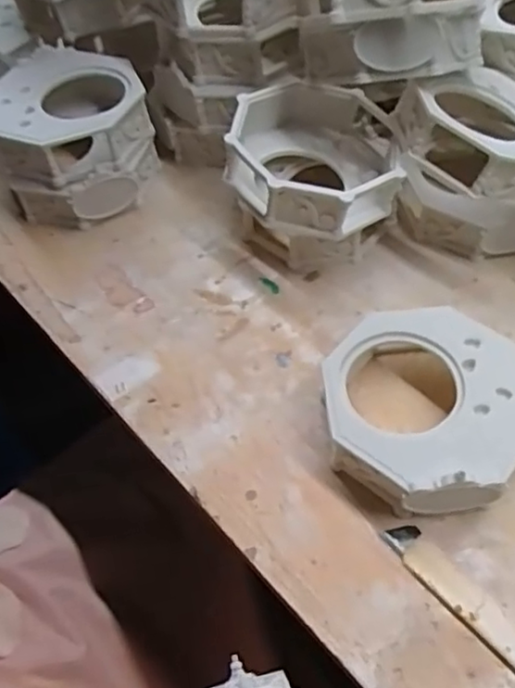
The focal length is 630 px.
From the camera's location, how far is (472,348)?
36.5cm

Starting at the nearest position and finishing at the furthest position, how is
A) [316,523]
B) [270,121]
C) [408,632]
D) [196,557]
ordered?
[408,632] → [316,523] → [270,121] → [196,557]

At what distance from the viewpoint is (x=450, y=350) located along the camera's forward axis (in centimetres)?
36.5

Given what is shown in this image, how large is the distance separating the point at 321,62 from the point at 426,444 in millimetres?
254

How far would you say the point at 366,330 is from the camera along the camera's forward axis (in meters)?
0.376

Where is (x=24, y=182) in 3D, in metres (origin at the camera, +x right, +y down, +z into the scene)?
(-0.177, -0.123, 0.490)

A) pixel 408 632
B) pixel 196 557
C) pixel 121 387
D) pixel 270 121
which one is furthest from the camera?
pixel 196 557

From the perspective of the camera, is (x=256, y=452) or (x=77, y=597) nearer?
(x=256, y=452)

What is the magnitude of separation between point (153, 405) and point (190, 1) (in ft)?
0.988

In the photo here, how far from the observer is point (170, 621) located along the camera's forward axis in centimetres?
51.2

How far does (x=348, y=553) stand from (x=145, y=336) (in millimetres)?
199

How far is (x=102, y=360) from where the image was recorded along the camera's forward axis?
428 millimetres

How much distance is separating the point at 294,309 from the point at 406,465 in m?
0.153

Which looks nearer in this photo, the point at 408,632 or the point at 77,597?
the point at 408,632

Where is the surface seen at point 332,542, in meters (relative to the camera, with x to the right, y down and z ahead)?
(0.041, 0.108, 0.339)

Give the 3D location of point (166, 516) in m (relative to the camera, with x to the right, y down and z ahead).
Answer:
(-0.080, 0.151, 0.556)

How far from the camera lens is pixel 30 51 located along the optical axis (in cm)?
53.5

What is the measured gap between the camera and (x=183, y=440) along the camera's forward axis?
384 mm

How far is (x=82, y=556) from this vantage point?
20.52 inches

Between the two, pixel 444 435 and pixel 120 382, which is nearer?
pixel 444 435

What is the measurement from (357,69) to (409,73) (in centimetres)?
3.2

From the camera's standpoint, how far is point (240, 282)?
1.501 ft

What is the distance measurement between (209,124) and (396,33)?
17.7 centimetres
